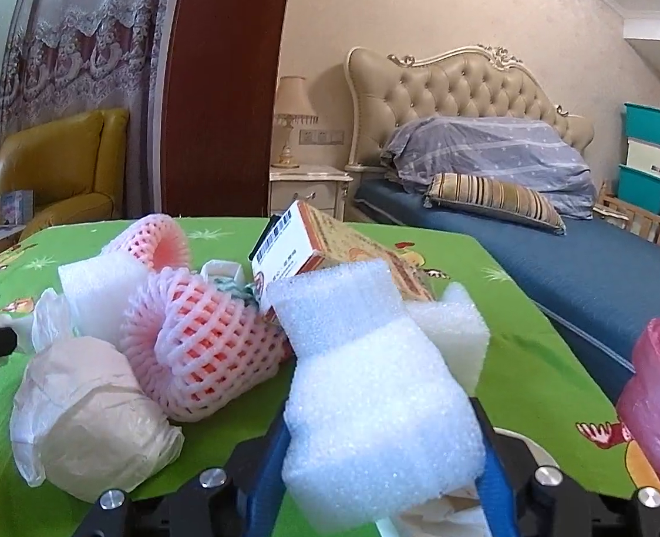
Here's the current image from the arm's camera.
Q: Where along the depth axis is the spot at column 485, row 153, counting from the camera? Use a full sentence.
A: The distance from the camera to the spot at column 485, row 153 is 164.7cm.
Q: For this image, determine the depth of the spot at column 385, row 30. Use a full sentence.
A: In this image, the depth of the spot at column 385, row 30 is roughly 185.0cm.
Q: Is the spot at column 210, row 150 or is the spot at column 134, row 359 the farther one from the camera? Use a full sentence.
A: Comparing the spot at column 210, row 150 with the spot at column 134, row 359, the object at greater depth is the spot at column 210, row 150.
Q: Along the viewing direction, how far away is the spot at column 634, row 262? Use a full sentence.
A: The range from the camera to the spot at column 634, row 262 is 101.1cm.
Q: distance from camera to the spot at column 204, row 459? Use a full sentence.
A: In camera coordinates, the spot at column 204, row 459 has a depth of 15.1cm.
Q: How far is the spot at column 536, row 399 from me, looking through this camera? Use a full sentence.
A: From the viewpoint of this photo, the spot at column 536, row 399 is 19.3cm away.
